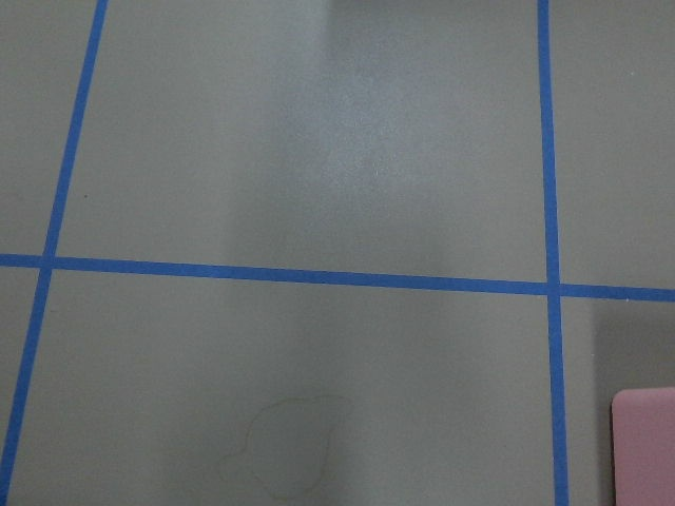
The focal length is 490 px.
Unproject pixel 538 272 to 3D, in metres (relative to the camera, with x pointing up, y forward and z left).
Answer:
(-0.017, 0.384, -0.157)

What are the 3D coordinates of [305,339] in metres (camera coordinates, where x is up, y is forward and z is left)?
(-0.068, 0.374, 0.026)

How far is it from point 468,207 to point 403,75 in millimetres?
130

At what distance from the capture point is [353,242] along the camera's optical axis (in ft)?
1.284

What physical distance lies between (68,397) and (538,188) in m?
0.403

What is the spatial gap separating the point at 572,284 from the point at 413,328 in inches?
5.10

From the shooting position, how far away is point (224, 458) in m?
0.356

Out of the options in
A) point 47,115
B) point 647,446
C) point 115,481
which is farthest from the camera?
point 47,115

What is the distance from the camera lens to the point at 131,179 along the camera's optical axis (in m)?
0.405

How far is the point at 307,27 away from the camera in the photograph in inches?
17.17

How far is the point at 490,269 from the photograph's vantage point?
0.386 meters

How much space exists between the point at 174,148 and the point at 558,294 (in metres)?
0.334

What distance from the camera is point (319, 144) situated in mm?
411

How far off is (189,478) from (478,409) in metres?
0.217

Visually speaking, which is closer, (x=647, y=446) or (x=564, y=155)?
(x=647, y=446)

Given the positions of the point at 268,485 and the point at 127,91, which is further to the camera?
the point at 127,91

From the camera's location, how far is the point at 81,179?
0.406 metres

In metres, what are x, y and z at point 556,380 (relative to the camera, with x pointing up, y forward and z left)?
(-0.097, 0.366, -0.163)

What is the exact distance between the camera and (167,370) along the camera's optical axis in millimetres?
370

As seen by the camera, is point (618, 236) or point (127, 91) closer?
point (618, 236)

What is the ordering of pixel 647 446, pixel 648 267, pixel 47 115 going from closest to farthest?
pixel 647 446
pixel 648 267
pixel 47 115

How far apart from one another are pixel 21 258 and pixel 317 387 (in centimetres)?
25.9

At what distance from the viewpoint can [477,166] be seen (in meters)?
0.405
